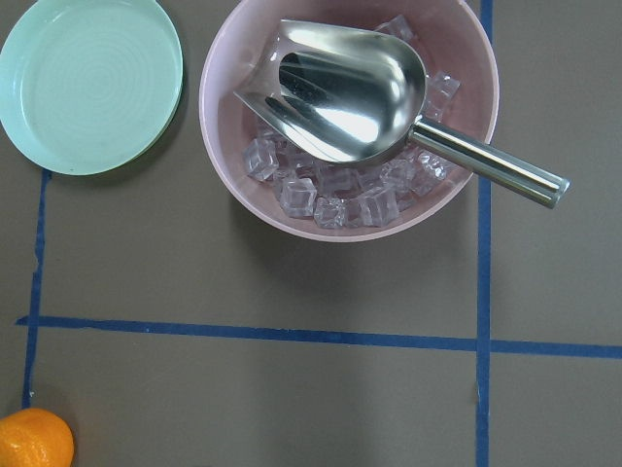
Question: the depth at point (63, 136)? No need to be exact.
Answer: The z-distance from the camera to point (63, 136) is 43 centimeters.

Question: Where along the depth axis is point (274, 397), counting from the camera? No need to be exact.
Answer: Point (274, 397) appears at a camera distance of 38 centimeters.

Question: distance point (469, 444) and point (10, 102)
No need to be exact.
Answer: The distance of point (469, 444) from point (10, 102) is about 51 centimeters.

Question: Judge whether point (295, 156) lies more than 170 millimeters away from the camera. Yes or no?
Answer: yes

